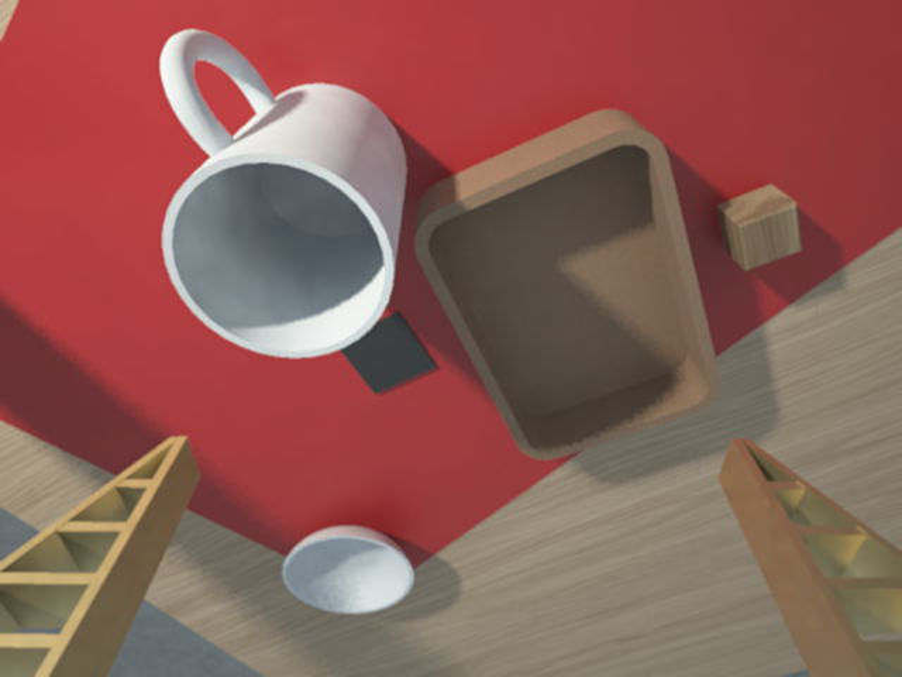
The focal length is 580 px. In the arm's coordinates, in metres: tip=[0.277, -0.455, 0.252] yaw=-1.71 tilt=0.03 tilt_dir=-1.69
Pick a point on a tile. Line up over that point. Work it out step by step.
Tile: pixel (388, 354)
Going straight down, the gripper lands at: (444, 147)
Error right in the picture: about -0.036 m
Error up in the picture: about -0.125 m
Picture right, in the arm's axes = (cos(yaw), sin(yaw)) = (cos(-1.71), sin(-1.71)) = (-0.139, -0.990)
Picture up, in the arm's axes = (-sin(yaw), cos(yaw)) = (0.990, -0.139)
Move = error right * picture right + error up * picture up = -0.036 * (-0.139, -0.990) + (-0.125) * (0.990, -0.139) = (-0.119, 0.053) m
Goal = tip + move = (0.277, -0.455) + (-0.119, 0.053) = (0.158, -0.402) m
Length of the move = sqrt((-0.119)^2 + 0.053^2) = 0.130 m
Lined up before moving (within 0.02 m)? 0.130 >= 0.02, so no
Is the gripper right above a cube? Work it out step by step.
Cube: pixel (760, 227)
Going straight down, the gripper lands at: (444, 147)
Error right in the picture: about 0.156 m
Error up in the picture: about -0.033 m
Picture right, in the arm's axes = (cos(yaw), sin(yaw)) = (cos(-1.71), sin(-1.71)) = (-0.139, -0.990)
Picture up, in the arm's axes = (-sin(yaw), cos(yaw)) = (0.990, -0.139)
Move = error right * picture right + error up * picture up = 0.156 * (-0.139, -0.990) + (-0.033) * (0.990, -0.139) = (-0.054, -0.150) m
Goal = tip + move = (0.277, -0.455) + (-0.054, -0.150) = (0.223, -0.605) m
Length of the move = sqrt((-0.054)^2 + (-0.150)^2) = 0.159 m
Lined up (within 0.02 m)? 0.159 >= 0.02, so no
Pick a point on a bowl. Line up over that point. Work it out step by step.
Bowl: pixel (348, 570)
Going straight down, the gripper lands at: (444, 147)
Error right in the picture: about -0.083 m
Error up in the picture: about -0.341 m
Picture right, in the arm's axes = (cos(yaw), sin(yaw)) = (cos(-1.71), sin(-1.71)) = (-0.139, -0.990)
Picture up, in the arm's axes = (-sin(yaw), cos(yaw)) = (0.990, -0.139)
Move = error right * picture right + error up * picture up = -0.083 * (-0.139, -0.990) + (-0.341) * (0.990, -0.139) = (-0.326, 0.130) m
Goal = tip + move = (0.277, -0.455) + (-0.326, 0.130) = (-0.049, -0.325) m
Length of the move = sqrt((-0.326)^2 + 0.130^2) = 0.351 m
Lined up before moving (within 0.02 m)? 0.351 >= 0.02, so no
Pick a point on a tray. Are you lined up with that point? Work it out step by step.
Tray: pixel (572, 285)
Going straight down, the gripper lands at: (444, 147)
Error right in the picture: about 0.072 m
Error up in the picture: about -0.078 m
Picture right, in the arm's axes = (cos(yaw), sin(yaw)) = (cos(-1.71), sin(-1.71)) = (-0.139, -0.990)
Picture up, in the arm's axes = (-sin(yaw), cos(yaw)) = (0.990, -0.139)
Move = error right * picture right + error up * picture up = 0.072 * (-0.139, -0.990) + (-0.078) * (0.990, -0.139) = (-0.087, -0.060) m
Goal = tip + move = (0.277, -0.455) + (-0.087, -0.060) = (0.190, -0.515) m
Length of the move = sqrt((-0.087)^2 + (-0.060)^2) = 0.106 m
Lined up (within 0.02 m)? 0.106 >= 0.02, so no
